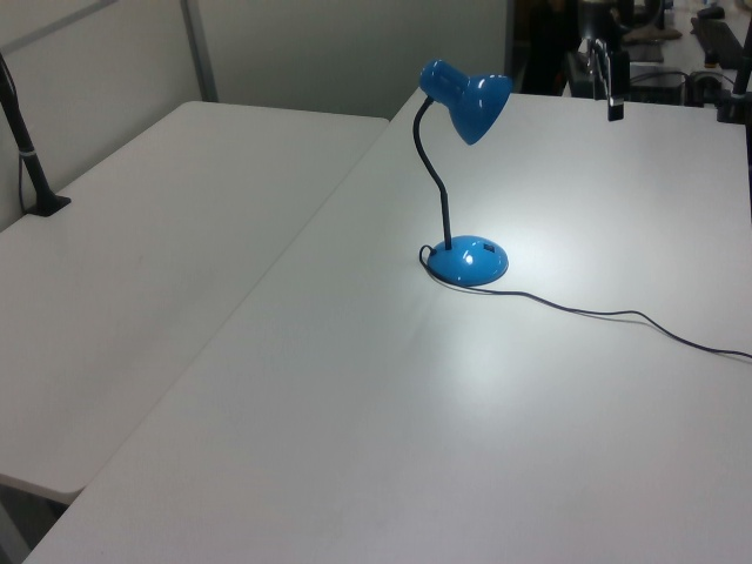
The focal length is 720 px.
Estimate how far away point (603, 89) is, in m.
1.110
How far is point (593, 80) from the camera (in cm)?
110.3
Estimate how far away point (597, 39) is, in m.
0.995
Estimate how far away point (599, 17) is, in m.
0.978
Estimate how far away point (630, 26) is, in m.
0.991
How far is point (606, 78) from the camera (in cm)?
101.6
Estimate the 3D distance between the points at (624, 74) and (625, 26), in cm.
6.7
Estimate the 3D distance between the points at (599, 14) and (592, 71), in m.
0.124
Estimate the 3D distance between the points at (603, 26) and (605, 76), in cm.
7.0
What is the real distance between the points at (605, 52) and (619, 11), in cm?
5.6
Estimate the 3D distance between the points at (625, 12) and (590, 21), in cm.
4.7
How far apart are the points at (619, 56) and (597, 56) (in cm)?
5.2
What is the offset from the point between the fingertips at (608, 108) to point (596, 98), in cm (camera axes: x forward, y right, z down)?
3.4, -0.7, -2.5
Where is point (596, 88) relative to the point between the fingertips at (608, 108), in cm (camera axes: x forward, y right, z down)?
2.6, -1.0, -3.7
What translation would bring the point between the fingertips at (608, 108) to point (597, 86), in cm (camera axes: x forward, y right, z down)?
2.4, -0.9, -4.0
